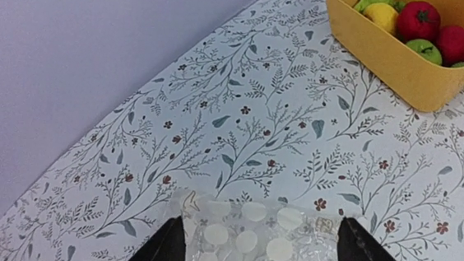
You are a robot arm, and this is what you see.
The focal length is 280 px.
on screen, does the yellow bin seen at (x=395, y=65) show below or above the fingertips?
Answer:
above
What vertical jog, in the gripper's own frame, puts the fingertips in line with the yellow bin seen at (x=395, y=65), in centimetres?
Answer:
4.3 centimetres down
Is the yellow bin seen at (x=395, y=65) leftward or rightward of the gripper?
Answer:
right
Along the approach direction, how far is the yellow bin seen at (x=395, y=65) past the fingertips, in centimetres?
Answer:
approx. 29.6 centimetres
